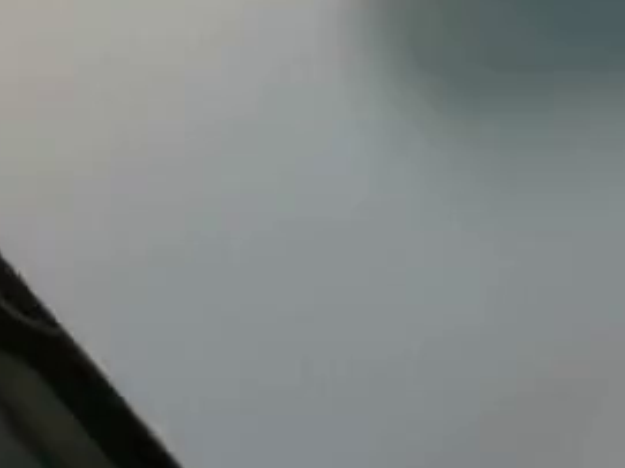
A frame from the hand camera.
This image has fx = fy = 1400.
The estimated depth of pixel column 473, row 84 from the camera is 0.390 m.
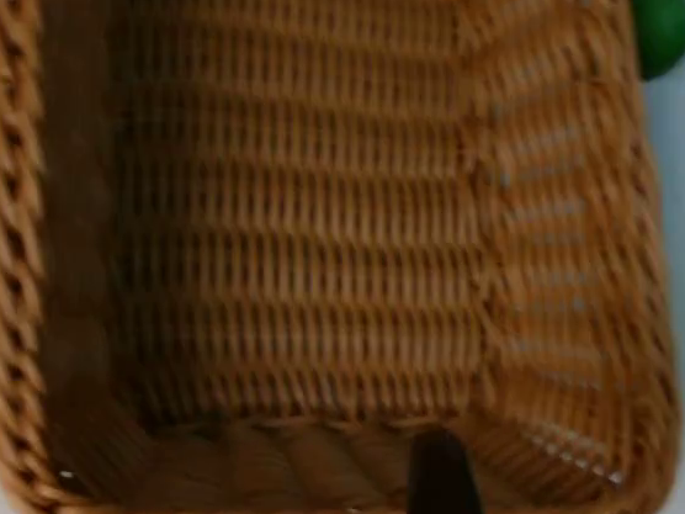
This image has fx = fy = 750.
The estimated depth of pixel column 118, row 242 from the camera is 0.260 m.
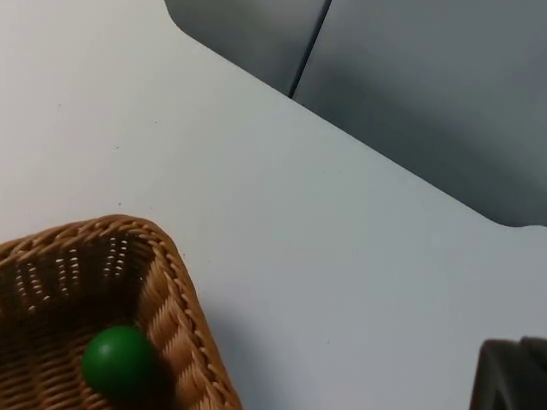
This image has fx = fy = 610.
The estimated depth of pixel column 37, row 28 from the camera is 0.514 m.
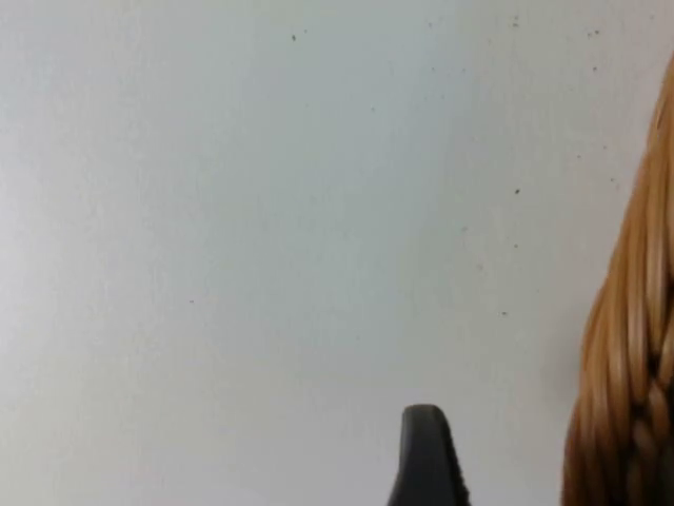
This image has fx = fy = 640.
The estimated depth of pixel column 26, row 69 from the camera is 0.175 m.
